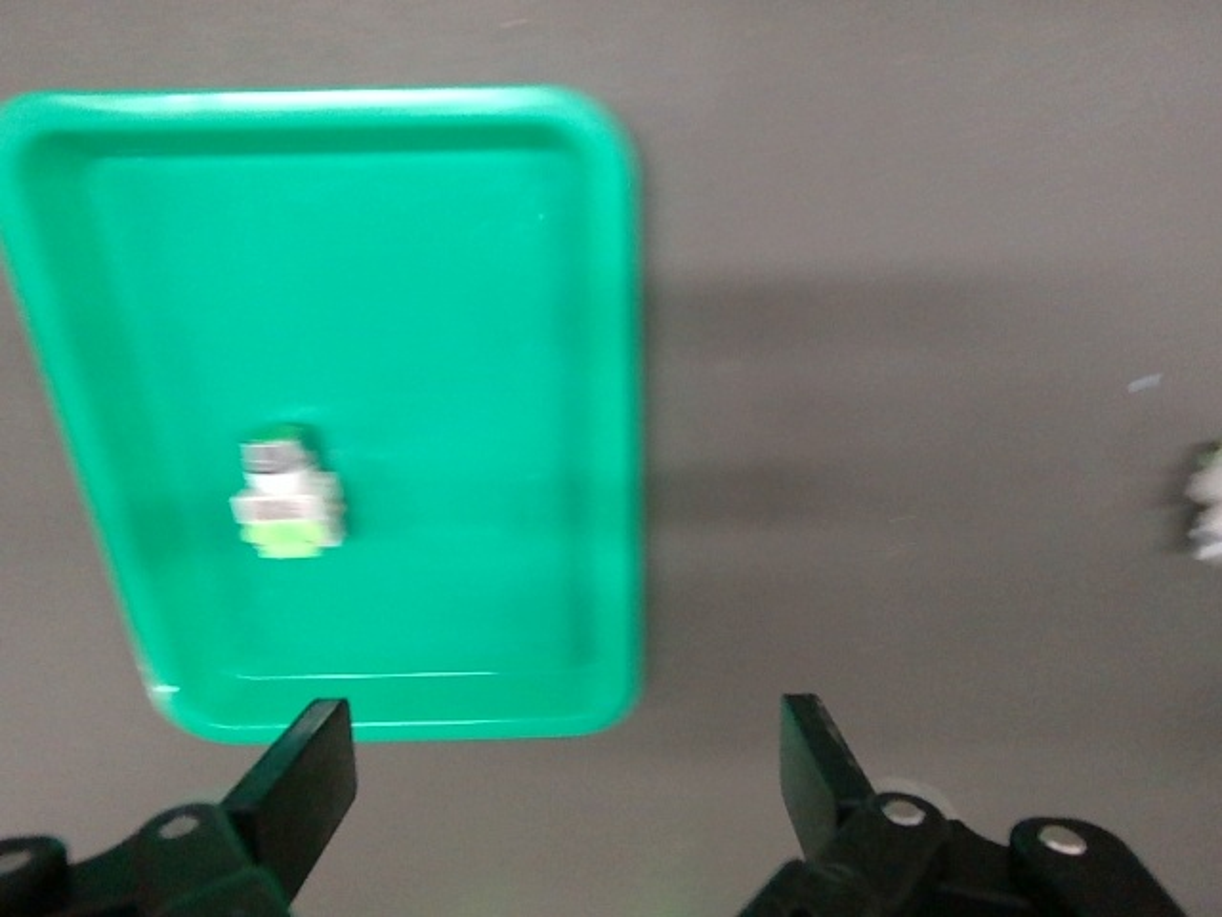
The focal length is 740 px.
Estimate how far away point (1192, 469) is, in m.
0.393
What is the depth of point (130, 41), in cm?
30.3
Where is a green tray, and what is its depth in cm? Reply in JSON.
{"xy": [594, 383], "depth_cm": 34.0}
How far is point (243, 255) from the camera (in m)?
0.336
